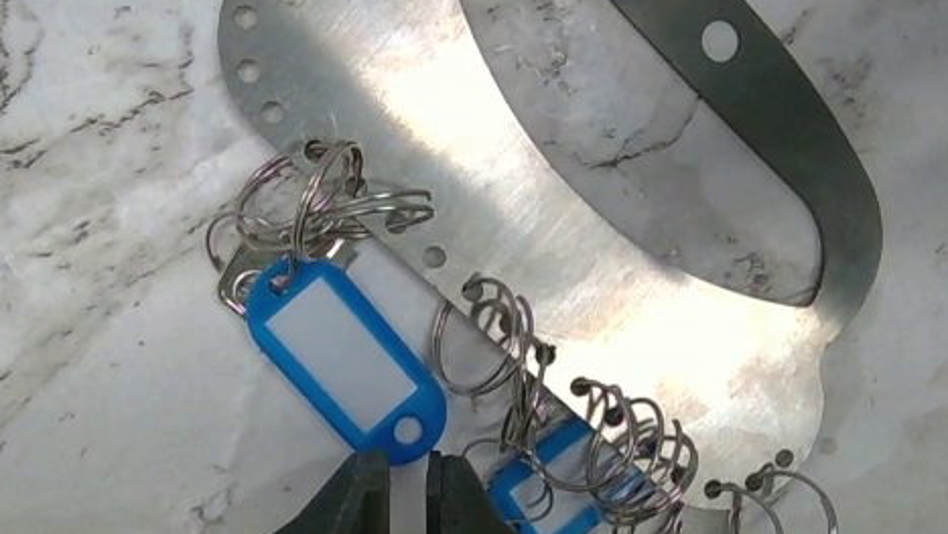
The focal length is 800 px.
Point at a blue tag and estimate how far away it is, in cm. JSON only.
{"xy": [313, 323], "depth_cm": 15.7}
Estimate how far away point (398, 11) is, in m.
0.150
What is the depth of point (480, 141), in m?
0.156
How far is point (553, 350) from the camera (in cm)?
16.5
